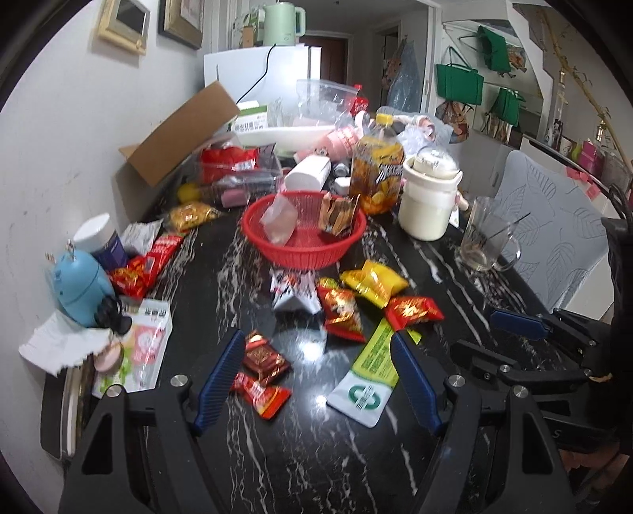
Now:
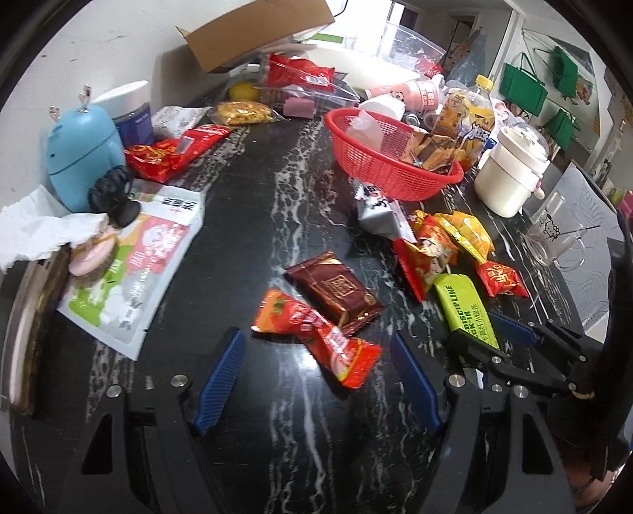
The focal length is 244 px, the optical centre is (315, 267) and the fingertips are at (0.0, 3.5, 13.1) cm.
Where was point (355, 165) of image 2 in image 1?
[271, 255]
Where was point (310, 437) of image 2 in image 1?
[251, 450]
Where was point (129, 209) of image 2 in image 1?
[124, 322]
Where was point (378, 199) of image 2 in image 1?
[286, 286]
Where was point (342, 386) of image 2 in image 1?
[263, 418]
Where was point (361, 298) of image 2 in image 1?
[273, 361]
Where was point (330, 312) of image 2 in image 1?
[253, 373]
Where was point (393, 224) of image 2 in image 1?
[299, 302]
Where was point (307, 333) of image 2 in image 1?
[239, 388]
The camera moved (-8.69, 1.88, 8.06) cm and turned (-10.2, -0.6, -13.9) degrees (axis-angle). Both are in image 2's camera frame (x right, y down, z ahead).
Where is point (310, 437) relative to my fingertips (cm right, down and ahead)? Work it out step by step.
Same point in image 1: (251, 450)
Lens distortion: too large to triangulate
Depth by eye ~ 11.2 cm
Right of the camera ~ -0.3 cm
Down from the camera ~ 9.5 cm
Offset = (right, down, depth) - fingertips = (-0.3, 9.5, 11.2) - (0.0, 3.5, 13.1) = (-0.3, 6.0, -1.9) cm
Would the fingertips close on that exact spot? no
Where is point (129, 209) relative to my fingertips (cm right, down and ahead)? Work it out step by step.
Same point in image 1: (124, 322)
Lens distortion: too large to triangulate
Depth by eye ~ 16.9 cm
Right of the camera ~ -16.9 cm
Down from the camera ~ -5.3 cm
Offset = (right, down, depth) - fingertips = (-16.9, -5.3, 16.9) - (0.0, 3.5, 13.1) = (-16.9, -8.8, 3.8) cm
Would the fingertips close on that exact spot? no
